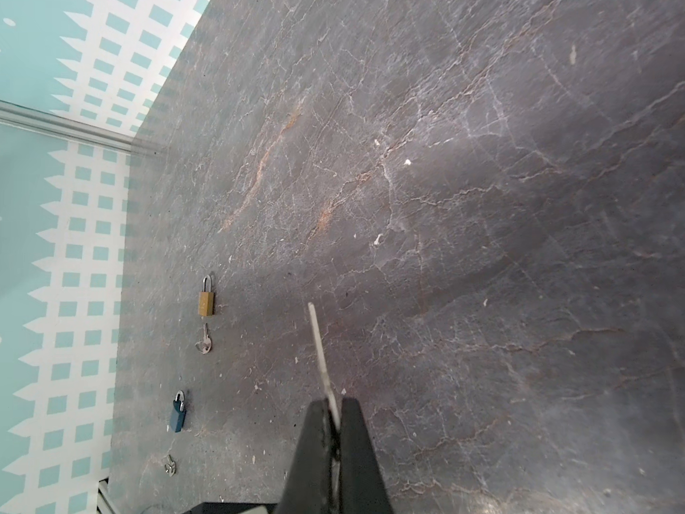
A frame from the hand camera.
Check whether the distance from the camera to the brass padlock at <207, 301> is below 30 inches. True or false? true
Check whether the distance from the camera to the small blue padlock at <177, 412> is below 35 inches. True or false? true
Check whether the distance from the camera to the silver key at <206, 345> is below 31 inches. True or false? true
Check whether the distance from the camera to the surface at <259, 390> is below 5 inches. True or false? false
Check whether the distance from the camera to the surface at <313, 291> is below 20 inches. True or false? true
Check whether the distance from the camera to the surface at <255, 426> is below 5 inches. True or false? false
Which of the two, the surface at <625, 492> or the surface at <44, 116>, is further from the camera? The surface at <44, 116>, it's more distant.
Estimate depth: the surface at <346, 208>. Use inches. Looks like 9.0 inches.
